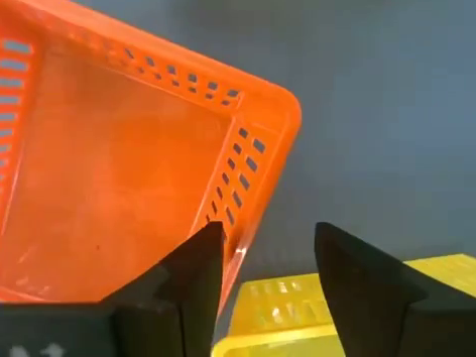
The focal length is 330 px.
The TCP reaches the yellow basket at pixel (284, 309) after a tool-frame translation of one centimetre right, four centimetres down and one centimetre forward.
In the gripper's forward direction, the gap from the tips to the tilted orange basket at pixel (107, 175) measures four centimetres.
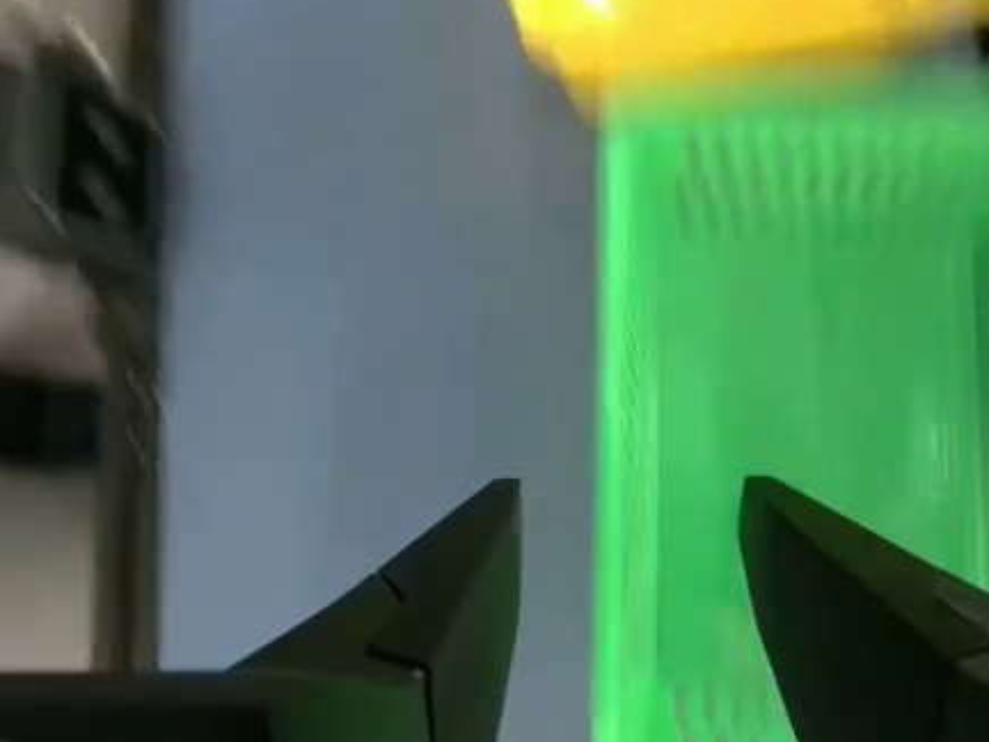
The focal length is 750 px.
In the gripper's forward direction, the gap from the tips to the green basket at pixel (884, 420) measures nine centimetres.
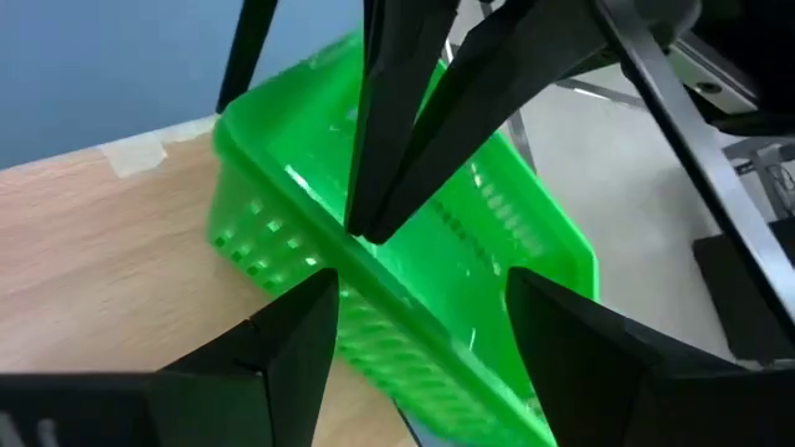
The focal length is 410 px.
In the gripper's forward direction, the gap from the tips to the green basket at pixel (498, 212) measures twelve centimetres.
